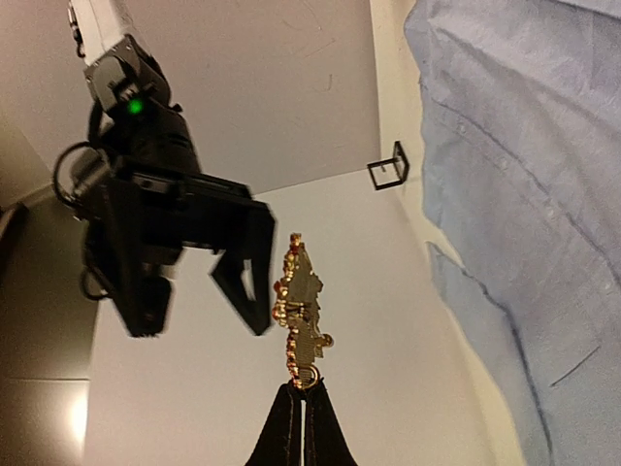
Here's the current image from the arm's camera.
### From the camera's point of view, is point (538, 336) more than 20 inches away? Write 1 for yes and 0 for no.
0

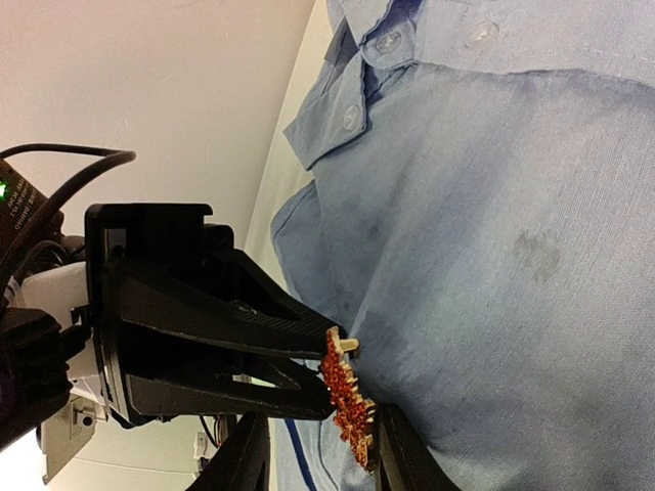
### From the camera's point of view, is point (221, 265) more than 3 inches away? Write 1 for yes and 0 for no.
1

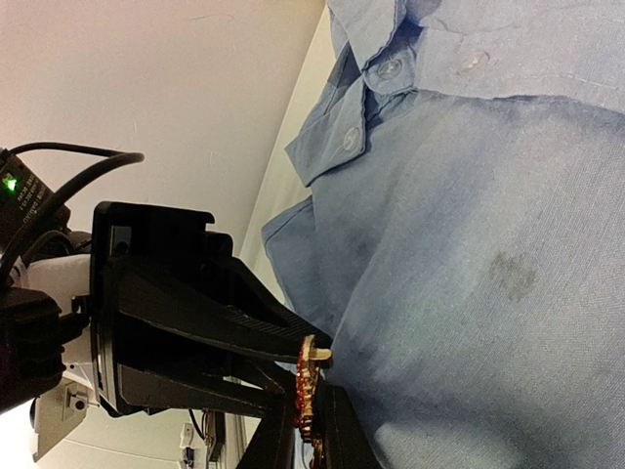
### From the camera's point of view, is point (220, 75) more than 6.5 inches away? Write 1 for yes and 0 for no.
1

